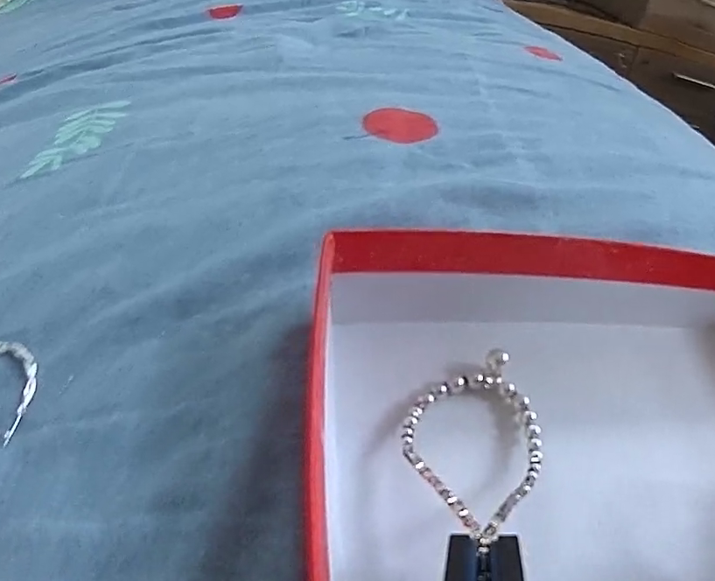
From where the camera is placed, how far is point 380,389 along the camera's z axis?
0.157m

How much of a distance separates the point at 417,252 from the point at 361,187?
7.5cm

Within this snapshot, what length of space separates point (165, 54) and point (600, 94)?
0.378m

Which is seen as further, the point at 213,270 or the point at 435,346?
the point at 213,270

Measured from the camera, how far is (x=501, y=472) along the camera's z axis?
5.34 inches

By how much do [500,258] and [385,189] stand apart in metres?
0.080

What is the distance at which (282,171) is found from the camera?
25.4 cm

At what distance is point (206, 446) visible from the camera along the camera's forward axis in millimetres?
140

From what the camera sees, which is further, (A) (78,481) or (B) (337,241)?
(B) (337,241)

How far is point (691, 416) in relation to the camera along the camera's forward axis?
0.491 feet

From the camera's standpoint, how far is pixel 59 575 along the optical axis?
0.107m

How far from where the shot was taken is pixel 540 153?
0.283 metres

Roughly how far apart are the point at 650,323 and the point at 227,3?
2.030ft

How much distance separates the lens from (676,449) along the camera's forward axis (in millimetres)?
141

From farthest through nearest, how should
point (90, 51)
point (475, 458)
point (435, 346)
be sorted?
point (90, 51) > point (435, 346) > point (475, 458)

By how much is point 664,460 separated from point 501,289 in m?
0.080

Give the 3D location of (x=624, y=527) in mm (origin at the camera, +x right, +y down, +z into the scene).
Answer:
(72, 63, 122)

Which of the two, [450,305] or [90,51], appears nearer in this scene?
[450,305]

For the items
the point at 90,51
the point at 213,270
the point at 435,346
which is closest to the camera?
the point at 435,346

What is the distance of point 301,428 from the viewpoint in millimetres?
146

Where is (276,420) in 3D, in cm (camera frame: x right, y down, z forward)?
(-2.4, 3.6, 14.8)

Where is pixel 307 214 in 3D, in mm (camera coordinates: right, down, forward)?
(-22, -32, 225)

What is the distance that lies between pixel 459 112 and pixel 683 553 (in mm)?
285
